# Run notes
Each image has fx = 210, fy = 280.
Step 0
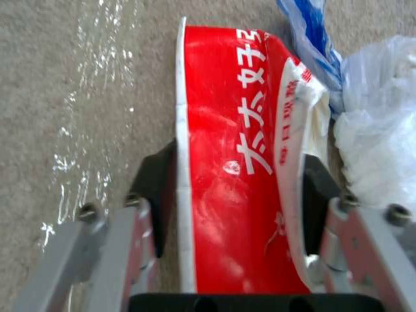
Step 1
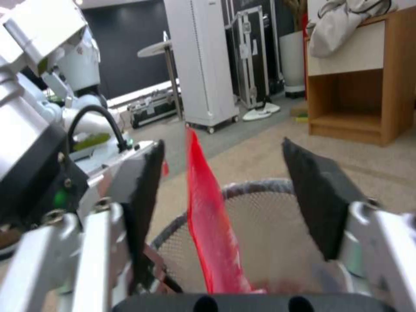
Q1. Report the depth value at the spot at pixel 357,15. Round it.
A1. 92 centimetres

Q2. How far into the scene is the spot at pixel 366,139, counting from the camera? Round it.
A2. 103 centimetres

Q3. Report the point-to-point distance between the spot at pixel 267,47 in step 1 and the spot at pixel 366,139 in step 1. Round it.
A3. 172 centimetres

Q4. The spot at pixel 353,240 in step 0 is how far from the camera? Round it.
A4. 8 centimetres

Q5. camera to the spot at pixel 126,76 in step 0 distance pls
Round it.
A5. 16 centimetres

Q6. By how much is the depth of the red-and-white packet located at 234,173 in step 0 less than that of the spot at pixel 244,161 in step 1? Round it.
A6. 107 centimetres

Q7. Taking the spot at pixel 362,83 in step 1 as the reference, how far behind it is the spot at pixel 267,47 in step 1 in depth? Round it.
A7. 129 centimetres

